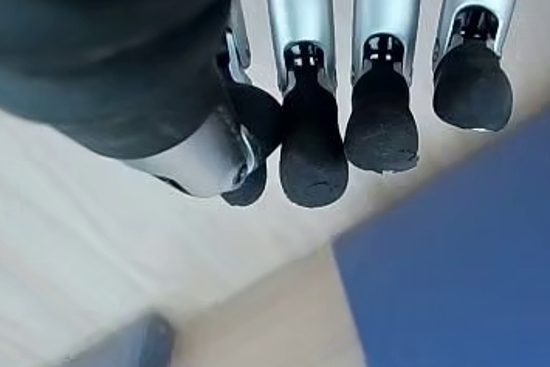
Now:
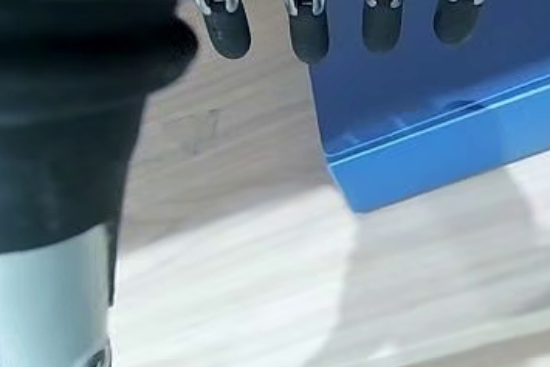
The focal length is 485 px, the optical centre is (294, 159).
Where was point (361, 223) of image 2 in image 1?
out of view
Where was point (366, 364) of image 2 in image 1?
out of view
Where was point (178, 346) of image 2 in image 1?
out of view
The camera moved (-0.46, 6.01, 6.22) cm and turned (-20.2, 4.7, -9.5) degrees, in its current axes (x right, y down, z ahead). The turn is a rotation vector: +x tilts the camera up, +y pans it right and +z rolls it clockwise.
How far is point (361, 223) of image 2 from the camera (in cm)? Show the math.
Match in image 1: out of view, so can't triangulate
Depth: about 25.5 cm
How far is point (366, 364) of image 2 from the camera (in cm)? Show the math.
Match in image 1: out of view, so can't triangulate
Depth: about 21.3 cm
